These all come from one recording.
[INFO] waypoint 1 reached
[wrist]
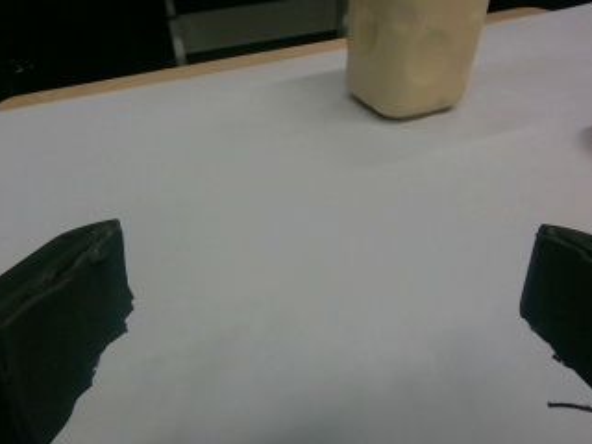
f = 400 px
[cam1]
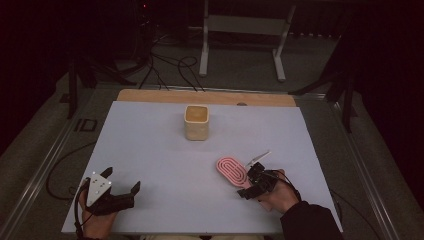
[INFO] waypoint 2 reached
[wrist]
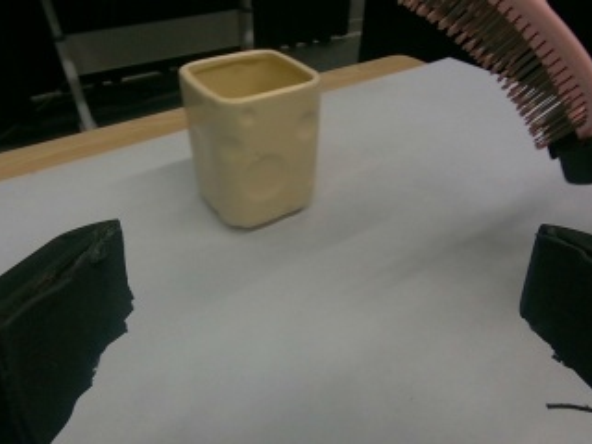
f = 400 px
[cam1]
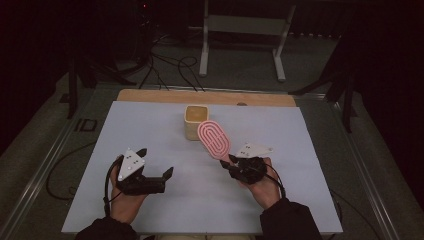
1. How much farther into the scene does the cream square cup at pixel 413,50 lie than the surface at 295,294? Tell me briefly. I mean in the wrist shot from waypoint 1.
9.2 centimeters behind.
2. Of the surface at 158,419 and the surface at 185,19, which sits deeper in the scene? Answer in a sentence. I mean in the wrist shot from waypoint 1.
That would be the surface at 185,19.
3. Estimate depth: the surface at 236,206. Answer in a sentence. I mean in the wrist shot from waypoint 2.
The camera is 29.6 centimeters from the surface at 236,206.
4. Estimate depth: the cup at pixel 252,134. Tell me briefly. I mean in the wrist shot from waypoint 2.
25.9 centimeters.
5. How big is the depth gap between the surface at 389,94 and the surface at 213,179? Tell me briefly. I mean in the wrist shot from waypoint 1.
Estimated 4.4 centimeters.
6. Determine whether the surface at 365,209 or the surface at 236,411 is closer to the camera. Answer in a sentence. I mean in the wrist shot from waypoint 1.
That's the surface at 236,411.
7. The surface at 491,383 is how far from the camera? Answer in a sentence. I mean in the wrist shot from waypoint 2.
It's about 22.8 centimeters away.
